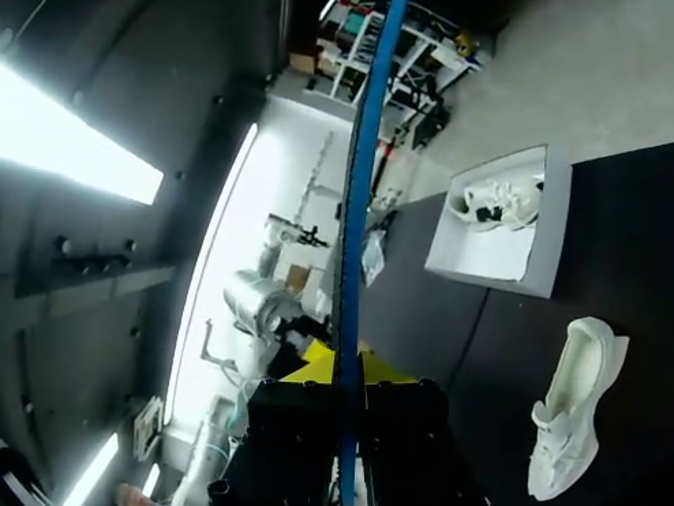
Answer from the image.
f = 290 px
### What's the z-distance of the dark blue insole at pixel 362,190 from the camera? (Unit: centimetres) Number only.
8.2

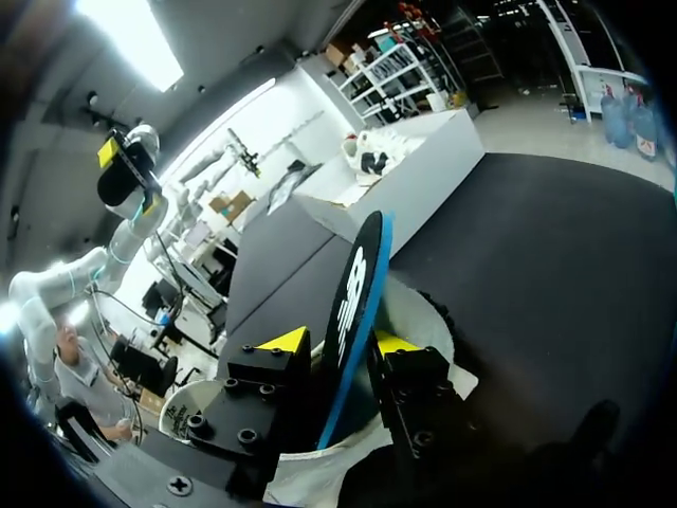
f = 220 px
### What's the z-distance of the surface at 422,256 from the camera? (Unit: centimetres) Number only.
27.1

